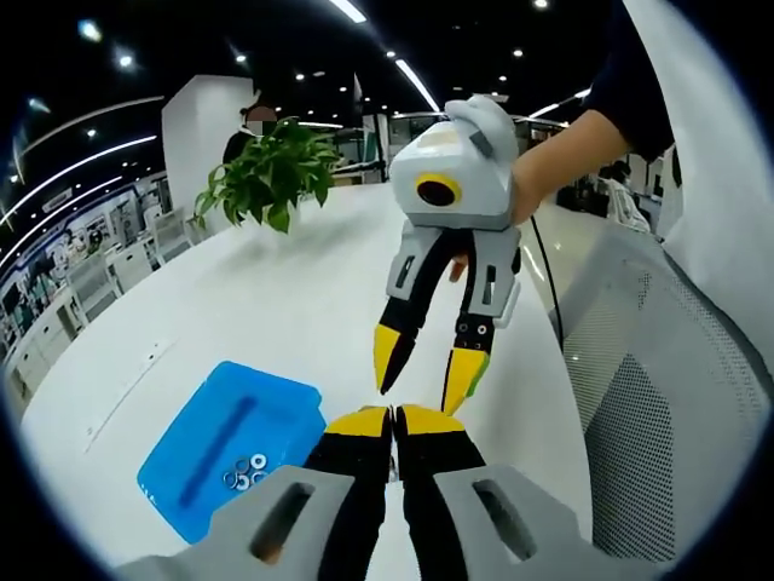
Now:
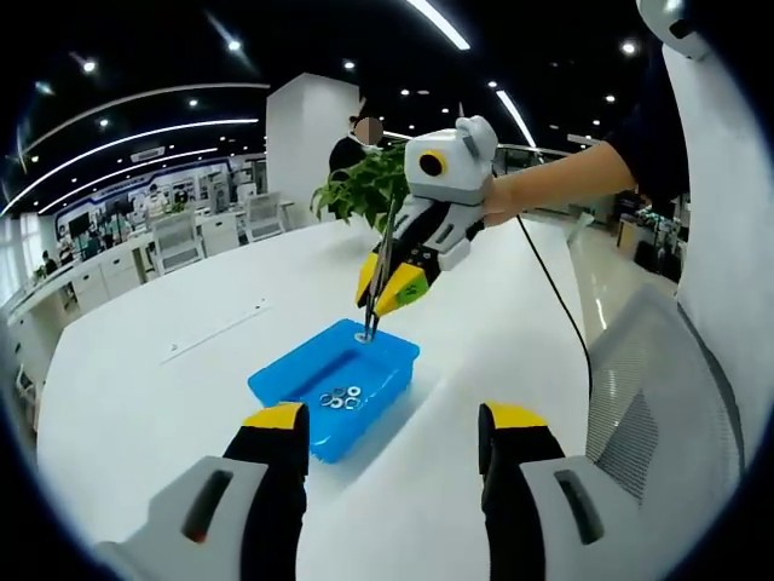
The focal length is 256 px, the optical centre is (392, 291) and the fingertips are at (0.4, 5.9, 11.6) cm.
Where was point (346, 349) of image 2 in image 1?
[238, 399]
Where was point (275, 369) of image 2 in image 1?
[160, 455]
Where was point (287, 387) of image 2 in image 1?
[182, 476]
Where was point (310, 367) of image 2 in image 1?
[201, 439]
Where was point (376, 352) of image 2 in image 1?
[273, 397]
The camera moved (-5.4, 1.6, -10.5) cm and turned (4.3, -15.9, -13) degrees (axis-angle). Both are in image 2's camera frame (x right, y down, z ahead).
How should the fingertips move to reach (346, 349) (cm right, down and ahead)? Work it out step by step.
Same point in image 1: (238, 399)
Lens distortion: too large to triangulate
Estimated depth ~ 35.2 cm
Right of the camera ~ -6.5 cm
Down from the camera ~ 8.2 cm
Offset = (right, down, depth) - fingertips = (-6.5, 8.2, 35.2) - (0.4, 5.9, 11.6) = (-6.9, 2.3, 23.6) cm
Is that point where the fingertips would close? no
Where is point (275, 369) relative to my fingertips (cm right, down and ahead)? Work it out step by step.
Same point in image 1: (160, 455)
Lens distortion: too large to triangulate
Estimated depth ~ 25.9 cm
Right of the camera ~ -13.3 cm
Down from the camera ~ 8.9 cm
Offset = (right, down, depth) - fingertips = (-13.3, 8.9, 25.9) - (0.4, 5.9, 11.6) = (-13.7, 3.0, 14.3) cm
Is that point where the fingertips would close? no
